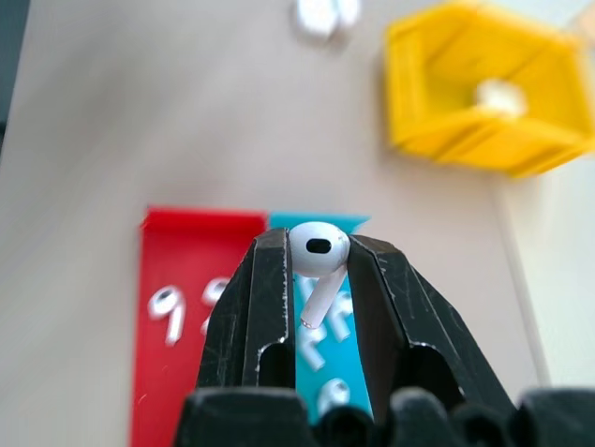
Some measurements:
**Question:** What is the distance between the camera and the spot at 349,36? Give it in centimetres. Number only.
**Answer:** 34.4

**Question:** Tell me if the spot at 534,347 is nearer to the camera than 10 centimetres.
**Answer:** no

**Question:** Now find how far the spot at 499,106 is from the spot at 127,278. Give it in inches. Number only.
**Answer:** 13.9

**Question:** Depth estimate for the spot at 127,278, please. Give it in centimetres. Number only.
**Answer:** 22.0

